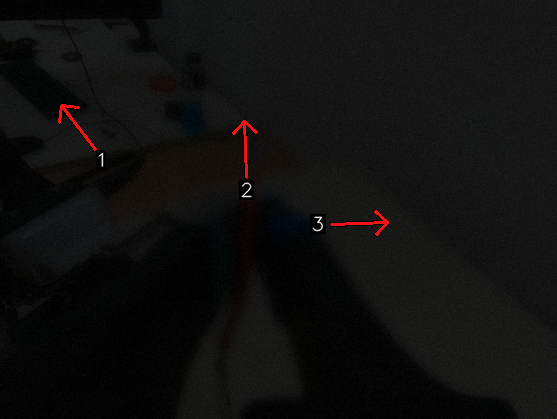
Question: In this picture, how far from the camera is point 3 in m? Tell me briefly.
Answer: The range from the camera to point 3 is 0.618 meters.

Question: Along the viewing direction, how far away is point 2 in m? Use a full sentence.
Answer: The distance between the camera and point 2 comes out to 1.204 meters.

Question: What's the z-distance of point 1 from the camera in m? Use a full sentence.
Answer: From the viewpoint of this photo, point 1 is 1.126 meters away.

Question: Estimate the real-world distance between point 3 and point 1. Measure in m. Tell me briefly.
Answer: The estimated distance from point 1 to point 3 is 1.001 meters.

